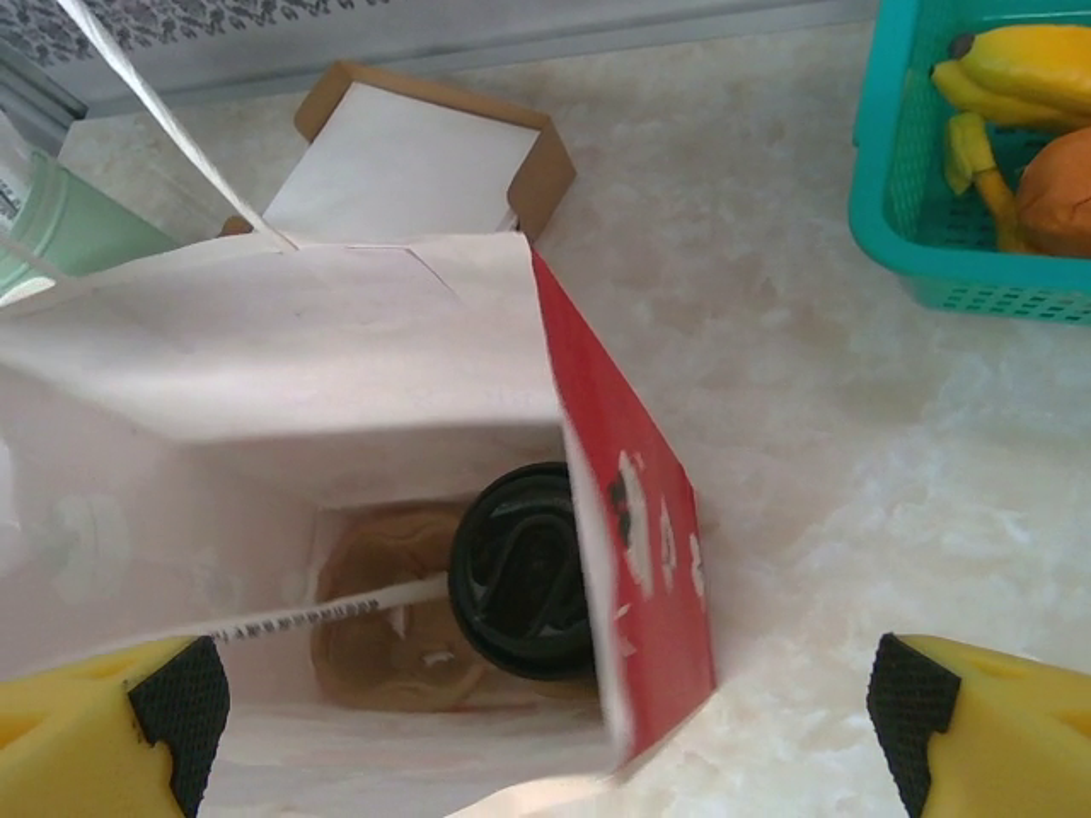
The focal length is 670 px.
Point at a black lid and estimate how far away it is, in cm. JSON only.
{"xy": [517, 575], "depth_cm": 27.2}
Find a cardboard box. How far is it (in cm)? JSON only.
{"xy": [411, 157], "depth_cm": 47.8}
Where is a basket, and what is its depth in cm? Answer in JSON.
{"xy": [923, 230], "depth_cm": 37.4}
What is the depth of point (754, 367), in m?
0.388
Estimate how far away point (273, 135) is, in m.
0.599
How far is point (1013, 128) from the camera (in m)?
0.354
